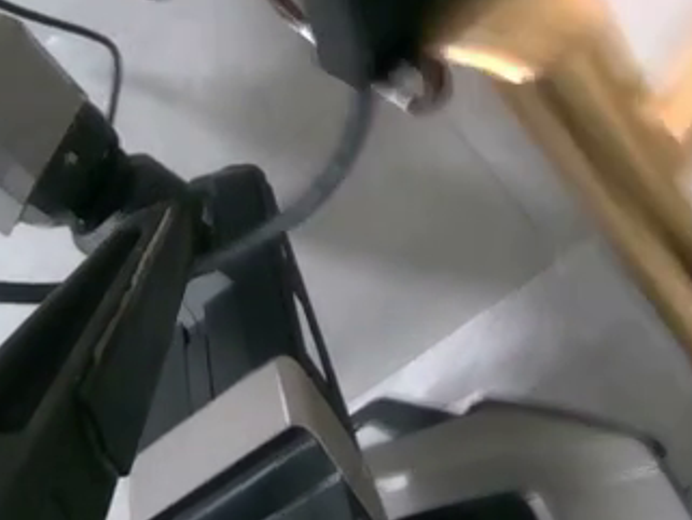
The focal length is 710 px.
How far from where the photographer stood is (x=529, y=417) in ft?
2.101

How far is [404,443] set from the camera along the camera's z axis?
0.691 meters

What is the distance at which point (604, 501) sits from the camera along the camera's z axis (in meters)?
0.551

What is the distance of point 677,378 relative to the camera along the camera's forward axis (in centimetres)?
77.9

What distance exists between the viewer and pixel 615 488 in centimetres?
55.1

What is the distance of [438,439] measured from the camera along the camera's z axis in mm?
666
